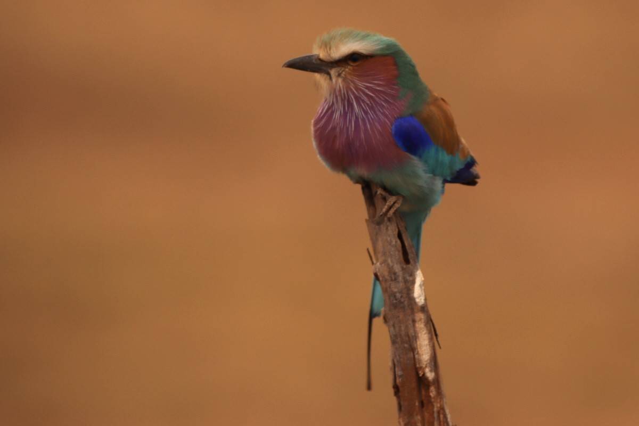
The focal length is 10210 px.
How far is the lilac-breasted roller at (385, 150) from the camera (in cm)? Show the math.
Opposite edges: (285, 61), (422, 233)
Actual span ≈ 15.4 cm
Span in pixels = √((422 - 285)² + (233 - 61)²) = 220 px
Distance = focal length · actual span / span in pixels = 10210 · 15.4 / 220 = 714.7 cm
